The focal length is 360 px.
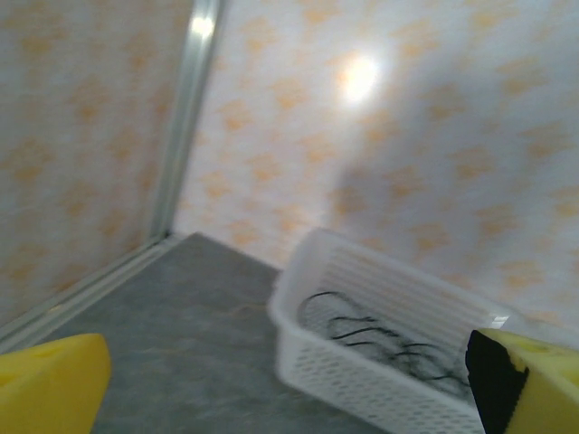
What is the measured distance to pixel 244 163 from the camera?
1.949 ft

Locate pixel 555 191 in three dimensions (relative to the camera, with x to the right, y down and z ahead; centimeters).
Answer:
(37.5, -3.7, 48.8)

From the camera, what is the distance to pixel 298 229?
23.81 inches

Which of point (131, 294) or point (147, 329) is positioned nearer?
point (147, 329)

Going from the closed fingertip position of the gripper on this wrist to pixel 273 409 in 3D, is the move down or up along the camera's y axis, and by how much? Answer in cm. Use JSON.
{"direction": "down", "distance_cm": 16.9}

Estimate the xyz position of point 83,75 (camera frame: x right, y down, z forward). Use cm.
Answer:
(-21.4, -15.1, 37.5)

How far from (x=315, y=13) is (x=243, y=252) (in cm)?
39.8

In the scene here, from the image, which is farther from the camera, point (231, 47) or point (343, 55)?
point (231, 47)

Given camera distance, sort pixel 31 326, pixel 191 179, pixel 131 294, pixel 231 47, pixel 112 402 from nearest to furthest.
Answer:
1. pixel 112 402
2. pixel 31 326
3. pixel 131 294
4. pixel 231 47
5. pixel 191 179

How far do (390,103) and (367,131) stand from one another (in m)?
0.050

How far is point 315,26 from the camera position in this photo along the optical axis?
1.652ft

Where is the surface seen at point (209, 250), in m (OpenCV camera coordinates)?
(-0.130, 0.055, 0.611)

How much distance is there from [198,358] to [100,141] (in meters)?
0.288

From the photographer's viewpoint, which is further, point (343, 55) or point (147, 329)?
point (343, 55)

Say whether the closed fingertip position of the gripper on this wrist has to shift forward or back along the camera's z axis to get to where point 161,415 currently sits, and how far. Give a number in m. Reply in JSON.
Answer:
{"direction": "forward", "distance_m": 0.236}

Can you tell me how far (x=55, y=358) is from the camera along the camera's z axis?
0.076 m

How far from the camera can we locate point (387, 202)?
55.4cm

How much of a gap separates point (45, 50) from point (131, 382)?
325 mm

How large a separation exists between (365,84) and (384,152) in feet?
0.334

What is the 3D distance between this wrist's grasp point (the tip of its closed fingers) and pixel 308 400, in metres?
0.352

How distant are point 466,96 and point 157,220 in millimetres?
525

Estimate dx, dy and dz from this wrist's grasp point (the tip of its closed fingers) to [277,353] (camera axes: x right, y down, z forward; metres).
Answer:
(-0.011, 0.137, 0.355)

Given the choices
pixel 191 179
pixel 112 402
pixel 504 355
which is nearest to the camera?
pixel 504 355

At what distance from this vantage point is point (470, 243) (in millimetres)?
539

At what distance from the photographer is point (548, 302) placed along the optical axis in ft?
1.756

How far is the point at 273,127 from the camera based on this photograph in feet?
1.847

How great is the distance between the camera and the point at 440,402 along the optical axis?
33.5 cm
